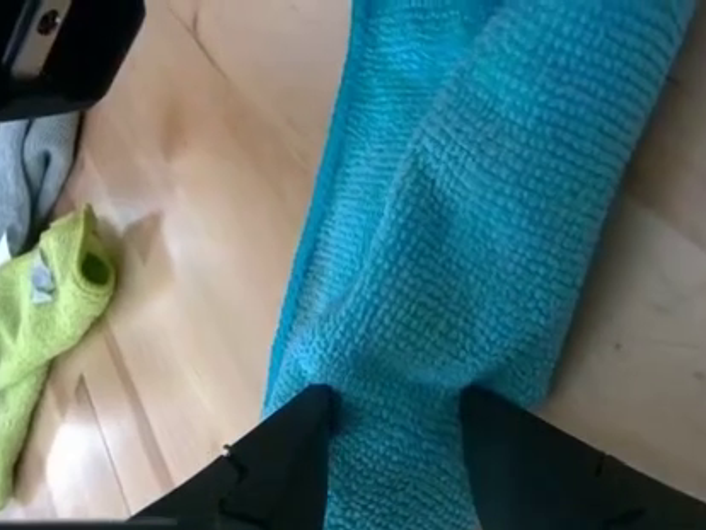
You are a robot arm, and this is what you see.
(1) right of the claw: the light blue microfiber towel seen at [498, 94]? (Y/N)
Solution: Y
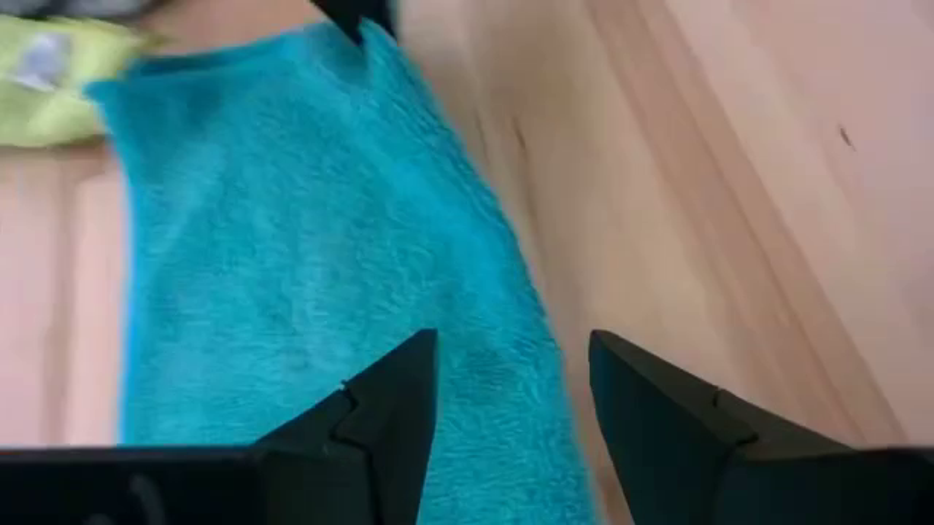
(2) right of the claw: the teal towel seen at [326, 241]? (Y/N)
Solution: N
